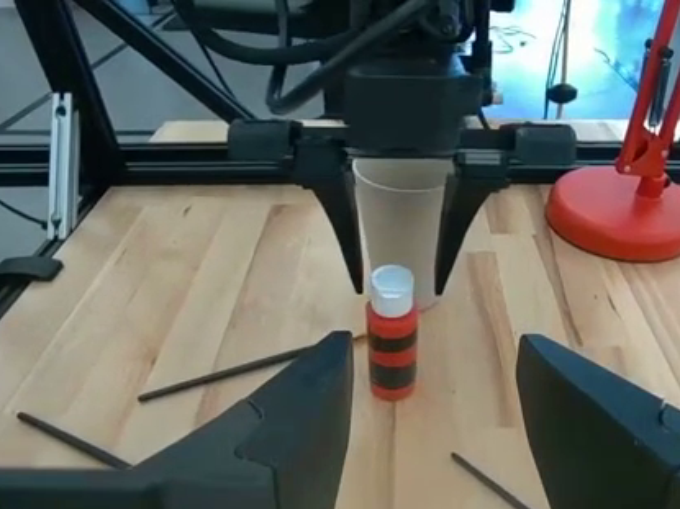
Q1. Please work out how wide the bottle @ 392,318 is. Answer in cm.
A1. 3.1 cm wide.

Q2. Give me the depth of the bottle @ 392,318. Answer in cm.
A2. 32.4 cm from the camera.

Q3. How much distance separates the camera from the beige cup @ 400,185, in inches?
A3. 13.9 in, roughly.

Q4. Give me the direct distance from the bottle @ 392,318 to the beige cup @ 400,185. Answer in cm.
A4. Just about 9.2 cm.

